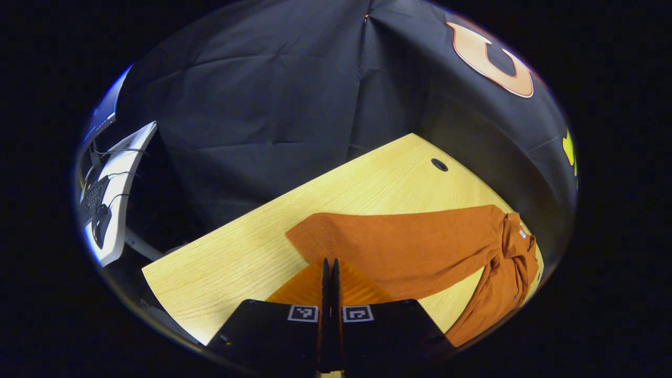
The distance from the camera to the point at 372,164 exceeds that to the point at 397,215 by 0.078 m.
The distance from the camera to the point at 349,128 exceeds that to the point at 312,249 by 0.360 m.
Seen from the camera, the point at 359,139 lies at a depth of 0.561 m.
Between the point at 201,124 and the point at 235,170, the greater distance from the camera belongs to the point at 235,170.
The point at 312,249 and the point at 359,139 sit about 0.502 m from each other.
